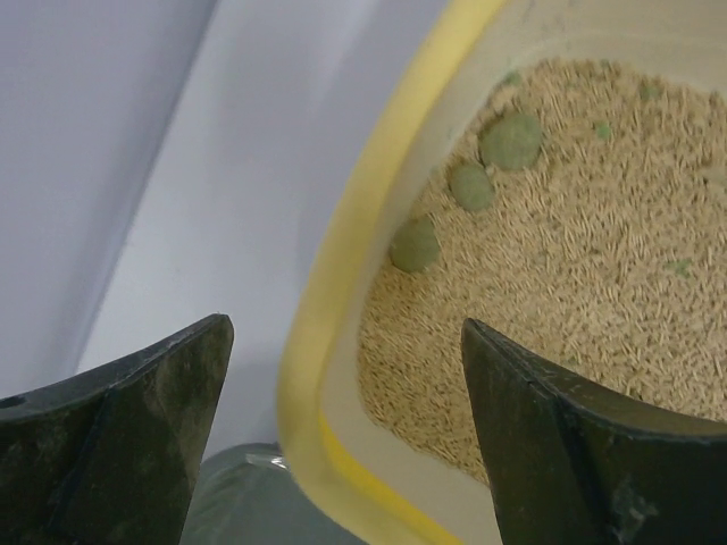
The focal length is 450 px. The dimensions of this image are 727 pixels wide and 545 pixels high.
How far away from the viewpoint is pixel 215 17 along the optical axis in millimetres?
317

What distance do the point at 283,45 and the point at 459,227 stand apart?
177 mm

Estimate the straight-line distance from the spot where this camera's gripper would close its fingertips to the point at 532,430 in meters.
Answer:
0.06

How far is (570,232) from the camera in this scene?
239mm

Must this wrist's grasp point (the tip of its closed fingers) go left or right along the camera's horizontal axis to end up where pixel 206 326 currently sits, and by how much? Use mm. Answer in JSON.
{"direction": "left", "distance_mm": 46}

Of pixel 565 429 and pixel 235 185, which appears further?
pixel 235 185

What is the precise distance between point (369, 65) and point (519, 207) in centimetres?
13.5

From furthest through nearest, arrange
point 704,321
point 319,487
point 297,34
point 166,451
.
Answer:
1. point 297,34
2. point 704,321
3. point 319,487
4. point 166,451

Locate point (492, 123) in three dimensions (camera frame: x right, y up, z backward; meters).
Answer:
(0.074, 0.086, -0.251)

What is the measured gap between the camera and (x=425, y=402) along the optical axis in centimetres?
25.7

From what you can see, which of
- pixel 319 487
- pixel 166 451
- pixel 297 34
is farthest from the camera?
pixel 297 34

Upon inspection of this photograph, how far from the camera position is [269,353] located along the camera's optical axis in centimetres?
30.7

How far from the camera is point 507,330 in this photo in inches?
9.73

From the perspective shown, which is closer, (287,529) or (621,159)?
(621,159)

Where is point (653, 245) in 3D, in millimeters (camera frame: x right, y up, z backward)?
(151, 15, -228)

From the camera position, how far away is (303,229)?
299mm

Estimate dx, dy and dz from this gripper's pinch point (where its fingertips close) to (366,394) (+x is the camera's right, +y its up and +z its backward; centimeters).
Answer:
(0.1, -5.0, -10.9)

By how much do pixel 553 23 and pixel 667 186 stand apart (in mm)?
105

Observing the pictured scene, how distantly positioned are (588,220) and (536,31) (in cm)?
10.7

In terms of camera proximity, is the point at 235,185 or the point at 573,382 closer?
the point at 573,382

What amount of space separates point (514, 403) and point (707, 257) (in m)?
0.18

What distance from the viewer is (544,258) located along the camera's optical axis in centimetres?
24.2

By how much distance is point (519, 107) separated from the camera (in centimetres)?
24.7

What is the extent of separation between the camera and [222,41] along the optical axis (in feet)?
1.03

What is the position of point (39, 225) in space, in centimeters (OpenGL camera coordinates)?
(-20.5, 3.2, -27.9)

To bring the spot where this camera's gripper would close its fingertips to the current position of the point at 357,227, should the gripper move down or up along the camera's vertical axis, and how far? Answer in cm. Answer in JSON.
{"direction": "up", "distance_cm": 3.4}

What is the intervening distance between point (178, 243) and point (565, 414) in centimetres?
29.8
